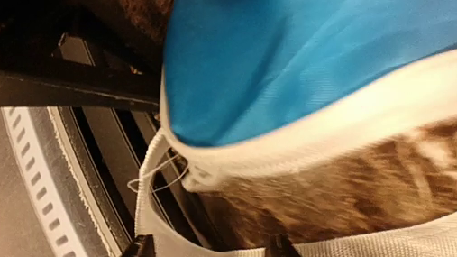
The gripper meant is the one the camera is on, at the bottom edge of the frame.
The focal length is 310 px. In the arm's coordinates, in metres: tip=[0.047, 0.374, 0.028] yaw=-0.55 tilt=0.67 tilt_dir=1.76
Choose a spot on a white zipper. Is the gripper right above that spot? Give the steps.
White zipper: at (450, 85)
Where the gripper would land: (235, 228)
Error right in the image: about 0.074 m
Error up in the image: about 0.054 m
Image right, in the arm's axes = (cos(yaw), sin(yaw)) = (cos(-0.55), sin(-0.55)) = (0.853, -0.523)
Image up, in the arm's axes = (-sin(yaw), cos(yaw)) = (0.523, 0.853)
Move = error right * image right + error up * image up = 0.074 * (0.853, -0.523) + 0.054 * (0.523, 0.853) = (0.091, 0.007) m
Goal = tip + move = (0.047, 0.374) + (0.091, 0.007) = (0.138, 0.381) m
Distance to move = sqrt(0.091^2 + 0.007^2) = 0.091 m
Lined up (within 0.02 m)? 0.091 >= 0.02, so no
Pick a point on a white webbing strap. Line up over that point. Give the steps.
White webbing strap: at (428, 250)
Where the gripper would land: (235, 228)
Error right in the image: about 0.072 m
Error up in the image: about -0.001 m
Image right, in the arm's axes = (cos(yaw), sin(yaw)) = (cos(-0.55), sin(-0.55)) = (0.853, -0.523)
Image up, in the arm's axes = (-sin(yaw), cos(yaw)) = (0.523, 0.853)
Move = error right * image right + error up * image up = 0.072 * (0.853, -0.523) + (-0.001) * (0.523, 0.853) = (0.061, -0.039) m
Goal = tip + move = (0.047, 0.374) + (0.061, -0.039) = (0.108, 0.335) m
Distance to move = sqrt(0.061^2 + (-0.039)^2) = 0.072 m
Already lined up (within 0.02 m)? 0.072 >= 0.02, so no
